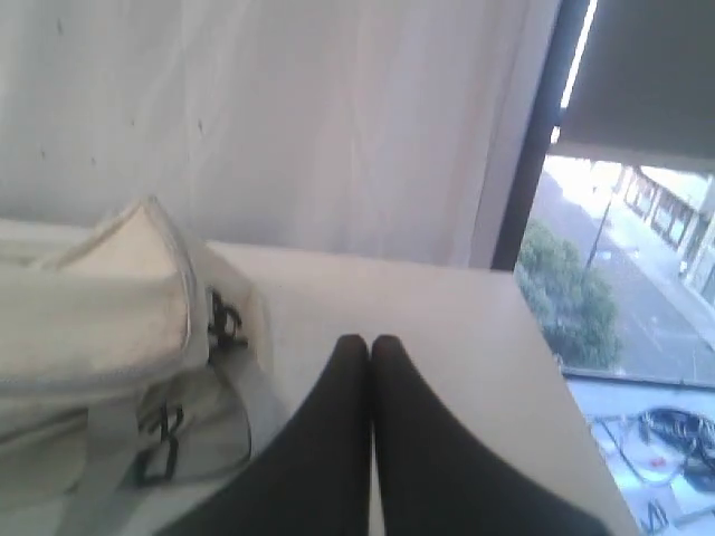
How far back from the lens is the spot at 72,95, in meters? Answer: It's roughly 0.783 meters from the lens.
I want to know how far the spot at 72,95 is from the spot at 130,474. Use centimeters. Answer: The distance is about 54.6 centimeters.
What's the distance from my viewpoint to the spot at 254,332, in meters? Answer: It's roughly 0.673 meters from the lens.
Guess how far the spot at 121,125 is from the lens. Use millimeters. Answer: It's 803 millimeters away.
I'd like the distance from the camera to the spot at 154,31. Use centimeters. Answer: Around 74.6 centimeters.
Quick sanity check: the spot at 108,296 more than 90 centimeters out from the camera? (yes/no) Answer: no
